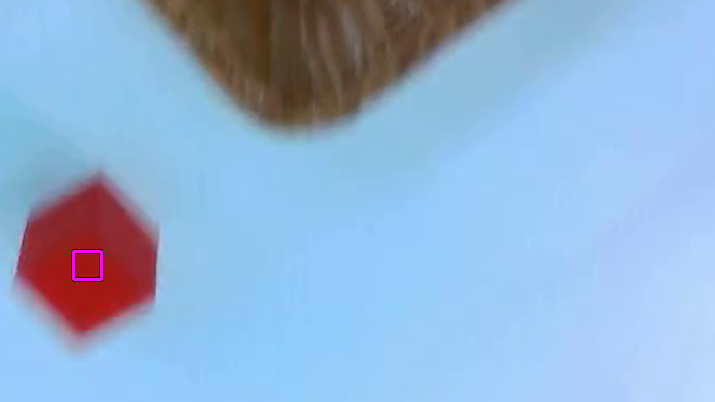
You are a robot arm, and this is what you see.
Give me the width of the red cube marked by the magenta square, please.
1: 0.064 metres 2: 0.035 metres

1

